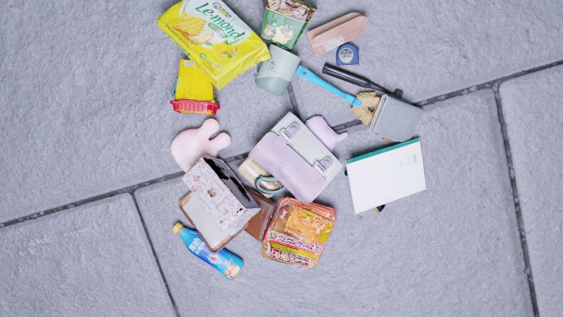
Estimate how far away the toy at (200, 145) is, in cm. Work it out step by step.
Edges: (175, 161), (229, 135)
Physical size across the line of sight ≈ 15.8 cm
Size in pixels = √((229 - 175)² + (161 - 135)²) = 60 px
Focal length ≈ 400 px
Depth = focal length × physical size / size in pixels = 400 × 15.8 / 60 = 105.3 cm
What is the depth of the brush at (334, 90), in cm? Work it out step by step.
Edges: (298, 65), (372, 117)
Physical size across the line of sight ≈ 22.6 cm
Size in pixels = √((372 - 298)² + (117 - 65)²) = 90 px
Depth = focal length × physical size / size in pixels = 400 × 22.6 / 90 = 100.4 cm
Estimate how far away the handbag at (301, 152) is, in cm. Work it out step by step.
Edges: (267, 132), (327, 186)
Physical size across the line of sight ≈ 20.0 cm
Size in pixels = √((327 - 267)² + (186 - 132)²) = 81 px
Depth = focal length × physical size / size in pixels = 400 × 20.0 / 81 = 98.8 cm
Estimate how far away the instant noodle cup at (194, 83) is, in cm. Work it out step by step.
Edges: (189, 59), (189, 113)
Physical size across the line of sight ≈ 13.5 cm
Size in pixels = 113 - 59 = 54 px
Depth = focal length × physical size / size in pixels = 400 × 13.5 / 54 = 100.0 cm
